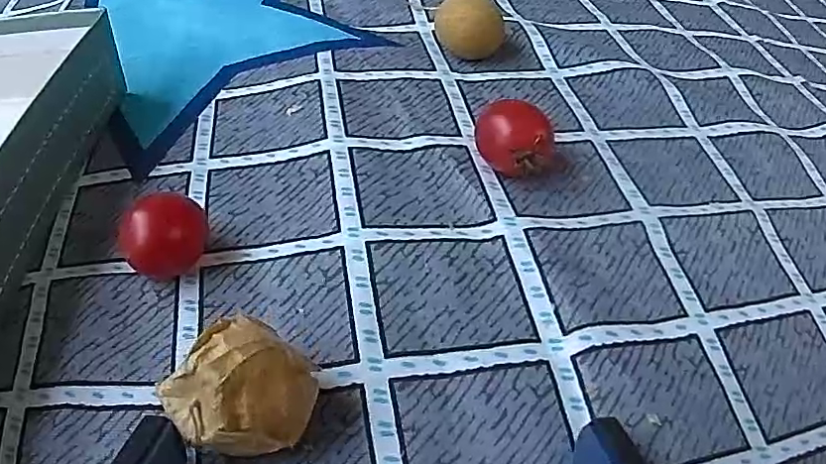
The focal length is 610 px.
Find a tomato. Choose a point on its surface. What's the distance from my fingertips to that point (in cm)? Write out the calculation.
Where the fingertips would meet: pixel (378, 427), depth ≈ 13.1 cm
Tomato: pixel (159, 229), depth ≈ 13.9 cm
Forward = object depth − fingertip depth = 13.9 − 13.1 = 0.8 cm
Right of the fingertips ≈ -5.2 cm
Down from the fingertips ≈ -4.4 cm
Total distance = √(forward² + right² + down²) = √(0.8² + (-5.2)² + (-4.4)²) = 6.9 cm
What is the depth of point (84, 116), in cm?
17.5
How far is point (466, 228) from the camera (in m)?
0.16
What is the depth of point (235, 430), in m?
0.11
